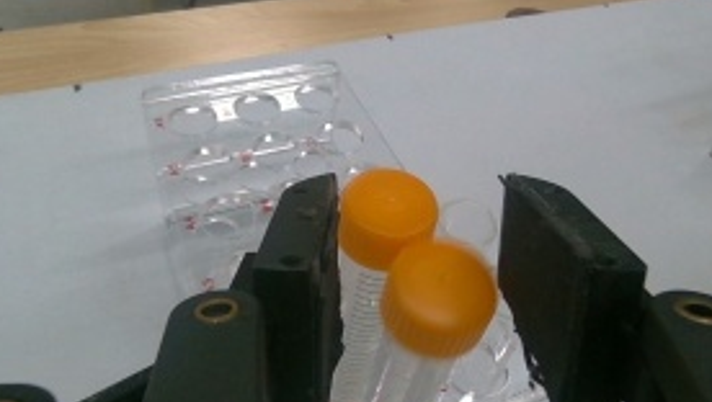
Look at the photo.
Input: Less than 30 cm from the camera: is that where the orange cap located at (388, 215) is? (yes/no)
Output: yes
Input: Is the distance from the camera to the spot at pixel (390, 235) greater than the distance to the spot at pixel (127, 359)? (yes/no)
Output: no
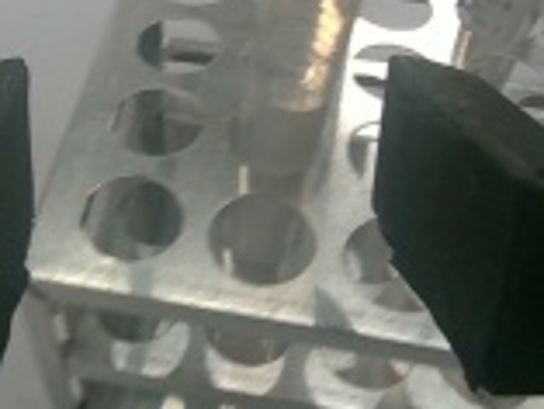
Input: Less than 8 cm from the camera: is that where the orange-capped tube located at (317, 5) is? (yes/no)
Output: no
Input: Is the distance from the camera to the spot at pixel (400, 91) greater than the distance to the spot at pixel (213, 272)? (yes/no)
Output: no
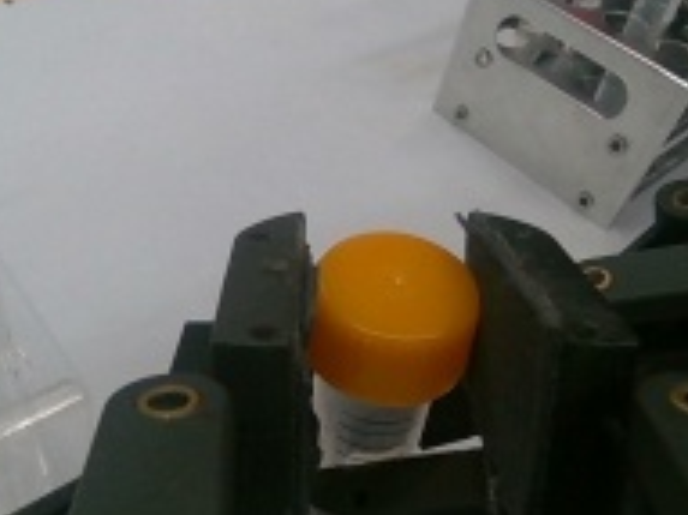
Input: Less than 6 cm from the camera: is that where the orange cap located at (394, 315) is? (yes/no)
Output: no
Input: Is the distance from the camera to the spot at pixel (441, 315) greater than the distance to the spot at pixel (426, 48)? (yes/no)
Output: no
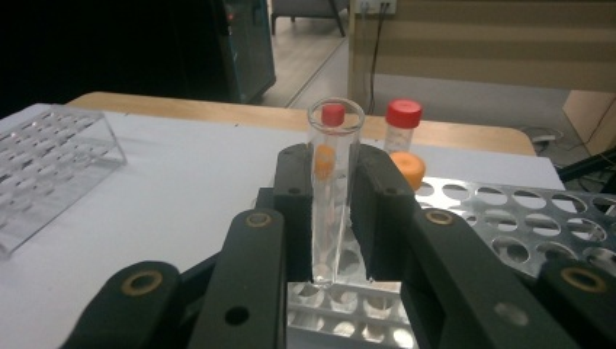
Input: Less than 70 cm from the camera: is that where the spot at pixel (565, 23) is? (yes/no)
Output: no
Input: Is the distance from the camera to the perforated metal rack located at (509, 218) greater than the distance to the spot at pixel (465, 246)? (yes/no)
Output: yes
